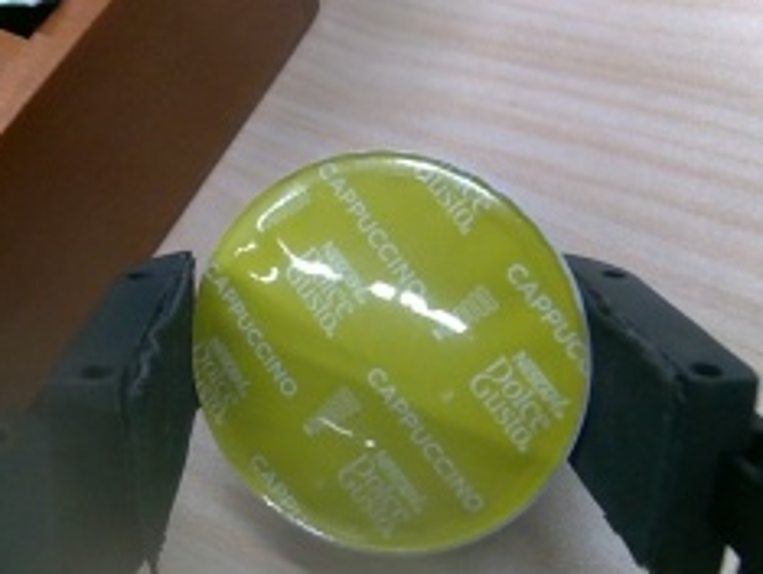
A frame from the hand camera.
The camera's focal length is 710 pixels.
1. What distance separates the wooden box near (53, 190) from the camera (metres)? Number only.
0.113
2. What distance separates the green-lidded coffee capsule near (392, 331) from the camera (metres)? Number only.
0.083
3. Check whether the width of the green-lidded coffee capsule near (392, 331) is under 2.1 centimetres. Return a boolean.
false
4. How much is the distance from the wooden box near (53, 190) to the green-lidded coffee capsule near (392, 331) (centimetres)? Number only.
6.1
